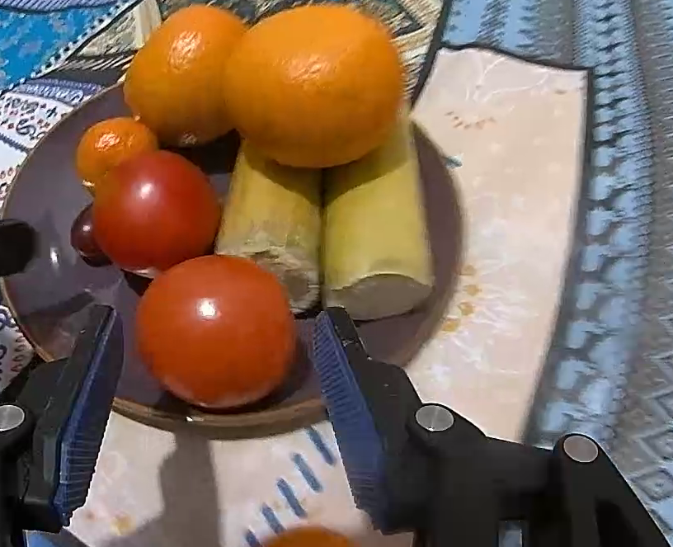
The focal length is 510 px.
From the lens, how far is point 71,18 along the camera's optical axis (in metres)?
0.348

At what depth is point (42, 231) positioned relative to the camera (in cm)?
18.8

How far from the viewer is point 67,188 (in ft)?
0.666

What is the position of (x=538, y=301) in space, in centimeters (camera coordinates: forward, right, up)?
(18.8, 7.9, -1.3)

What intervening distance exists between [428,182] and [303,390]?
0.103 m

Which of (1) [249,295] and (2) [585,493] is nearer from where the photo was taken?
(2) [585,493]

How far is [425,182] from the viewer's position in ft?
0.694

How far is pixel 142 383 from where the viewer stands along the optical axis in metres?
0.158

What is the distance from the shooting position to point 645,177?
0.191 metres

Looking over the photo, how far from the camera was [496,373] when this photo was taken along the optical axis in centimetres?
17.6

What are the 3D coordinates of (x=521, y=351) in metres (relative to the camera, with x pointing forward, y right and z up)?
(0.179, 0.069, -0.030)

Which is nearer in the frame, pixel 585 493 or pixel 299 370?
pixel 585 493

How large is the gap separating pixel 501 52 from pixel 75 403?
0.892ft

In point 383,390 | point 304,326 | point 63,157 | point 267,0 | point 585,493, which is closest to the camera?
point 585,493

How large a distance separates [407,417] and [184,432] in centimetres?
10.2

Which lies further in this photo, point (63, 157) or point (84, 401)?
point (63, 157)

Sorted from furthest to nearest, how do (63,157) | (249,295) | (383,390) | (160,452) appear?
(63,157) → (160,452) → (249,295) → (383,390)

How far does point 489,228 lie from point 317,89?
0.098m

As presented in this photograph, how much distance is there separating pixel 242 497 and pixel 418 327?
0.080 metres

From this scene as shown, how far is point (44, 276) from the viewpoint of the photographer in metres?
0.177

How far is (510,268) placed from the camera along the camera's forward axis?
0.645ft

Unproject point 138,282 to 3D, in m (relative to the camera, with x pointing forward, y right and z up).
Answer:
(0.189, -0.077, -0.005)

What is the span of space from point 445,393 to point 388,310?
0.036 meters
